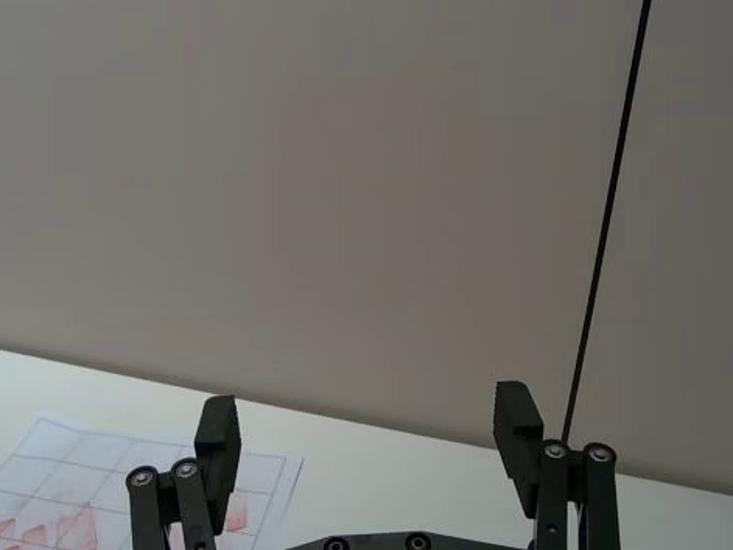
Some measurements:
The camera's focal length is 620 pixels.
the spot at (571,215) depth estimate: 0.378 meters.
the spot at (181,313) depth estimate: 0.488 meters.
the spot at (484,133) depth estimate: 0.371 meters.
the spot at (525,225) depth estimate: 0.388 meters.
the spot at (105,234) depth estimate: 0.476 meters.
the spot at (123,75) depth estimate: 0.416 meters.
